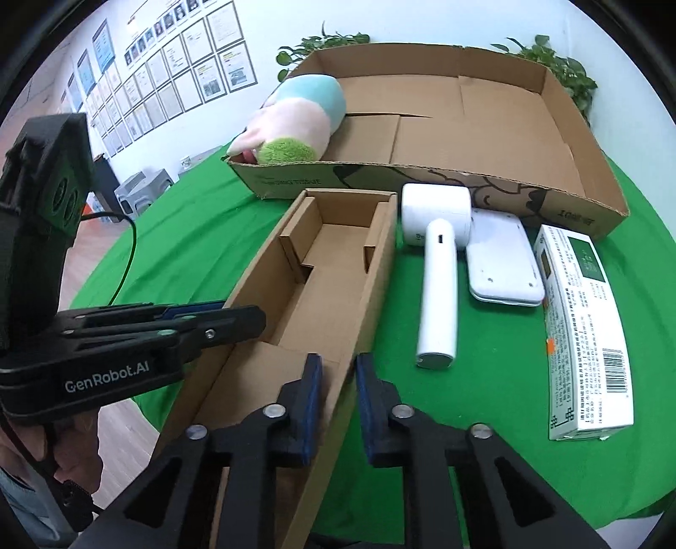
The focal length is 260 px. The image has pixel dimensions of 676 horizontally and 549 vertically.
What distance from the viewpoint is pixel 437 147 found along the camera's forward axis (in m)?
0.28

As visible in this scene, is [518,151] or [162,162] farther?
[162,162]

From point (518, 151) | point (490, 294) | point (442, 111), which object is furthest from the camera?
point (442, 111)

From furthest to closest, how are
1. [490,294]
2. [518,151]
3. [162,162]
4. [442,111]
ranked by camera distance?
[162,162], [442,111], [518,151], [490,294]

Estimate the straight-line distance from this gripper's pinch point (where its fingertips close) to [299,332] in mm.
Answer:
48

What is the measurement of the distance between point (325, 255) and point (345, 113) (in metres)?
0.29

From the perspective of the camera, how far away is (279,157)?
26.2 cm

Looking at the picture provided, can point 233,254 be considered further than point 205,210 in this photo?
No

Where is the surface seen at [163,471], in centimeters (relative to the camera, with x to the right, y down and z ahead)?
(-4.8, 5.0, 4.7)

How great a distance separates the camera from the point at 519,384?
0.448 ft

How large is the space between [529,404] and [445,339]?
0.08 metres

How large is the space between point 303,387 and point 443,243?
147 mm

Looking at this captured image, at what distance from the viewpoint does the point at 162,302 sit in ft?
0.81

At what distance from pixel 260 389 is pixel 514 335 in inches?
6.95

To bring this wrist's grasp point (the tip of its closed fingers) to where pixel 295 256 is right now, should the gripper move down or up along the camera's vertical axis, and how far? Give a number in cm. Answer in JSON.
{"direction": "up", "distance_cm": 6.4}

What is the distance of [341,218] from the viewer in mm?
215

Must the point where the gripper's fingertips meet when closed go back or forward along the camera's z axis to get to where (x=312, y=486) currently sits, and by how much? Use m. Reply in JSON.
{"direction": "back", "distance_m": 0.040}

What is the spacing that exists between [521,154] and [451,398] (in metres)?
0.33

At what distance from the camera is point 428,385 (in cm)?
15.3

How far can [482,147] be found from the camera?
10.49 inches

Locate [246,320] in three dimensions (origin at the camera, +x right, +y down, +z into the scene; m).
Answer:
(-0.050, 0.016, 0.139)

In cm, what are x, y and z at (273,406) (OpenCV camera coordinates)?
(-2.2, 3.9, 8.0)

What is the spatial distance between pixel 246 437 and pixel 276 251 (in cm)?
13.6

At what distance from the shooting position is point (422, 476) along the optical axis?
5.0cm

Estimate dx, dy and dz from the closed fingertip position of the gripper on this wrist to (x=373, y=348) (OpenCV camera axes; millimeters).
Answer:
(25, 2, 47)

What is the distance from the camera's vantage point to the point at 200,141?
1.60 meters

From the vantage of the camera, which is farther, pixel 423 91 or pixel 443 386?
pixel 423 91
